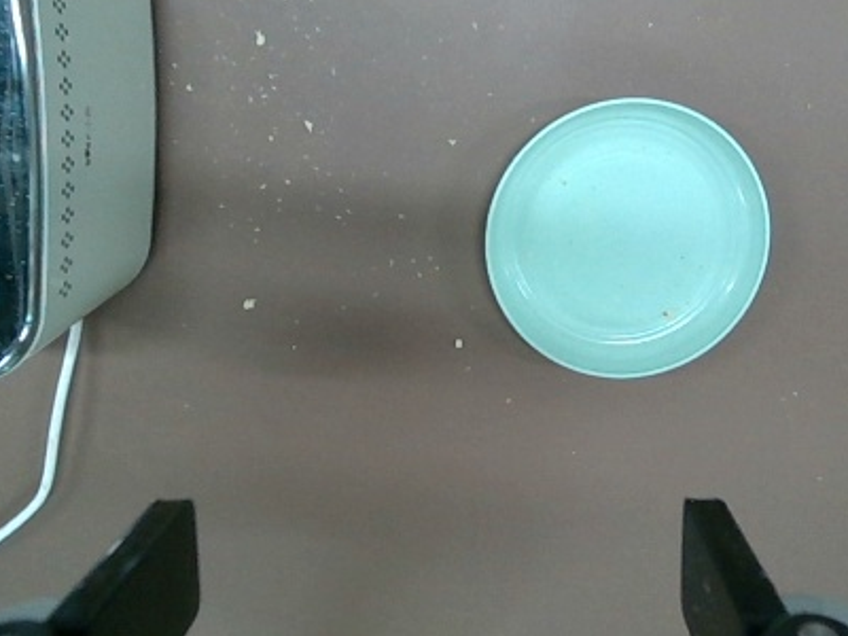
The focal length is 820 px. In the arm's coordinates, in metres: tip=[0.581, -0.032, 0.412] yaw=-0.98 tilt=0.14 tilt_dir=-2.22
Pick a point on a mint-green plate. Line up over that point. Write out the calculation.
Mint-green plate: pixel (630, 213)
Going straight down, the gripper lands at: (452, 168)
Error right in the image: about 0.124 m
Error up in the image: about -0.035 m
Image right, in the arm's axes = (cos(yaw), sin(yaw)) = (cos(-0.98), sin(-0.98)) = (0.557, -0.830)
Image up, in the arm's axes = (-sin(yaw), cos(yaw)) = (0.830, 0.557)
Move = error right * image right + error up * image up = 0.124 * (0.557, -0.830) + (-0.035) * (0.830, 0.557) = (0.040, -0.122) m
Target = tip + move = (0.581, -0.032) + (0.040, -0.122) = (0.621, -0.154) m
Distance to move = sqrt(0.040^2 + (-0.122)^2) = 0.128 m
Lined up before moving (within 0.02 m)? 0.128 >= 0.02, so no
